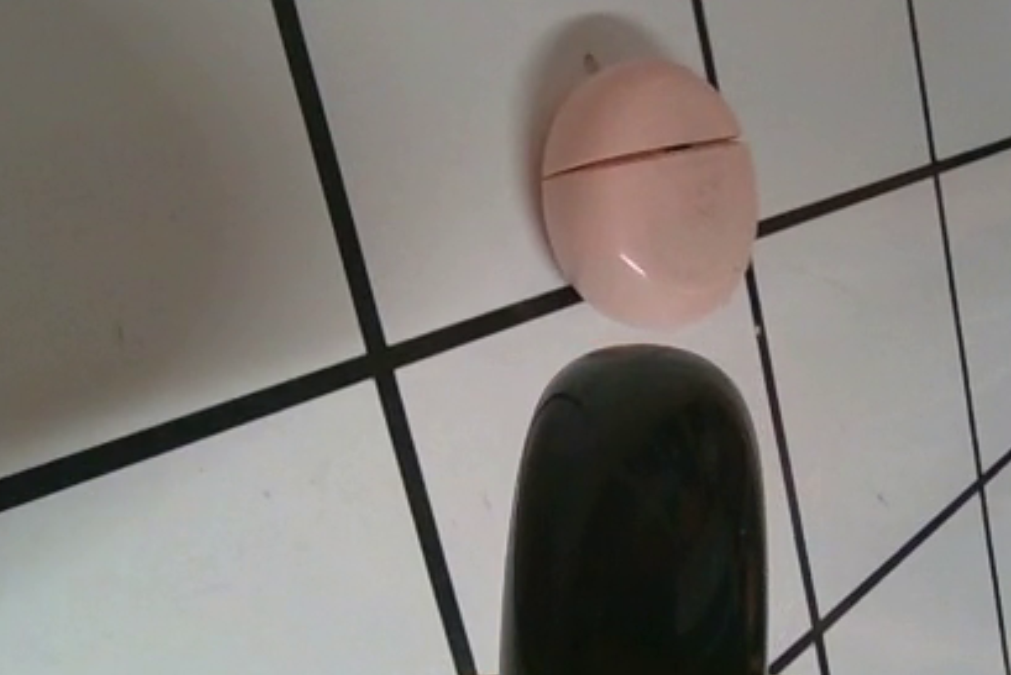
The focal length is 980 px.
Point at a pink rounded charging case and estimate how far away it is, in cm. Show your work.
Pixel: (648, 181)
Endpoints: (648, 60), (648, 325)
Size in pixels = 325 - 60 = 265 px
Real size: about 4.8 cm
Distance = focal length * real size / size in pixels = 980 * 4.8 / 265 = 17.8 cm
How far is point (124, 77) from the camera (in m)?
0.13
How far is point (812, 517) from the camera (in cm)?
24.3
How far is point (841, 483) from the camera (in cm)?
25.2
